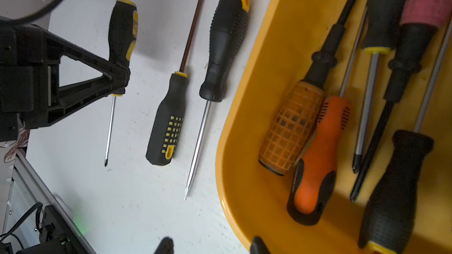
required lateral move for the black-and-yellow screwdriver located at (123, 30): left
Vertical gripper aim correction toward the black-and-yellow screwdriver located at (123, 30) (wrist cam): up
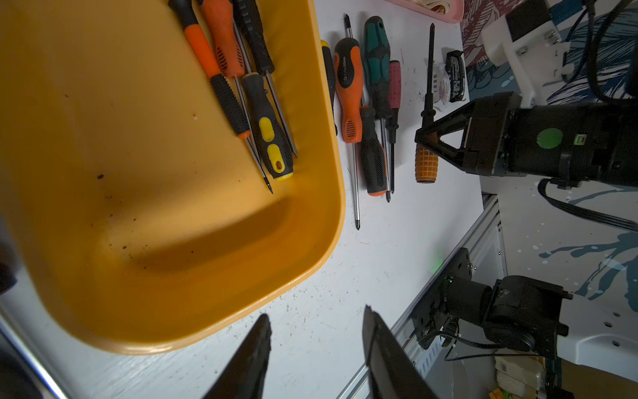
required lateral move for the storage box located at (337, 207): right
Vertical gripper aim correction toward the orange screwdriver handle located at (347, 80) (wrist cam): up
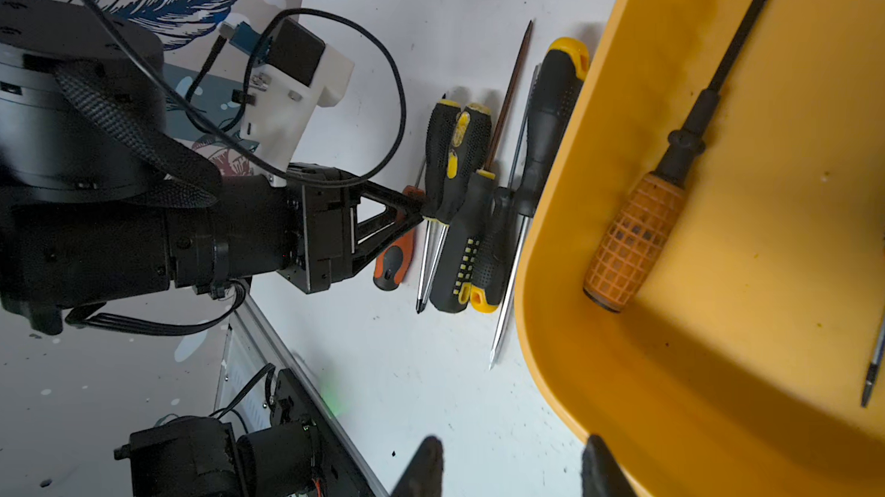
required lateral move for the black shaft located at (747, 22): right
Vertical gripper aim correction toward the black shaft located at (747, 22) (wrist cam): up
